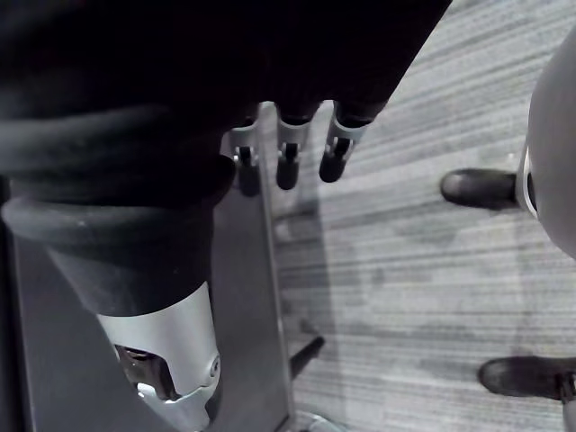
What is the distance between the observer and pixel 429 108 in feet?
1.80

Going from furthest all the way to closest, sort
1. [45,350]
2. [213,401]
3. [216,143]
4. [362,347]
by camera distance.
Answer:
[362,347]
[45,350]
[213,401]
[216,143]

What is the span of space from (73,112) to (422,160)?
0.62 meters

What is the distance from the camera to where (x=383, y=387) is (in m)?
0.59

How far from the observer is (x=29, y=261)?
20.5cm

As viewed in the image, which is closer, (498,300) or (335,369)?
(498,300)

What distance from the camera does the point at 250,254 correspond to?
1.419 ft

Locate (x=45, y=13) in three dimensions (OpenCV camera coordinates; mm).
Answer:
(-28, -25, 30)

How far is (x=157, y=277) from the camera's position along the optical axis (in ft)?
0.20

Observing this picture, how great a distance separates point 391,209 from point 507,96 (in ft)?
0.91

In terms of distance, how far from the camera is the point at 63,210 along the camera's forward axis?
0.05 meters

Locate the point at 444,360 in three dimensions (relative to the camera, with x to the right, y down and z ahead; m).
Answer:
(0.318, 0.264, 0.535)

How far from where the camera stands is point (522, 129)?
0.47 metres

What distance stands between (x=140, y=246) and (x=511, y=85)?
2.155 ft

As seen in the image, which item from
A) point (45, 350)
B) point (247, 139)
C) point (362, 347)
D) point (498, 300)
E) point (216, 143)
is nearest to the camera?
point (216, 143)

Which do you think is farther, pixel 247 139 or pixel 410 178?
pixel 410 178

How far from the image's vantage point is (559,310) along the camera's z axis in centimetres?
44.7

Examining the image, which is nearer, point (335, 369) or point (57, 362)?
point (57, 362)

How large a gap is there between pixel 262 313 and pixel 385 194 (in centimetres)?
36.8

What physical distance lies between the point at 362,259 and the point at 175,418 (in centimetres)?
58.0

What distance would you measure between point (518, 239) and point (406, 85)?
0.37 m

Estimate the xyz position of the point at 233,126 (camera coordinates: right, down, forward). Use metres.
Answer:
(-0.011, -0.023, 0.062)

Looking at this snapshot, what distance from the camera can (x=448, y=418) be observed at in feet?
1.74
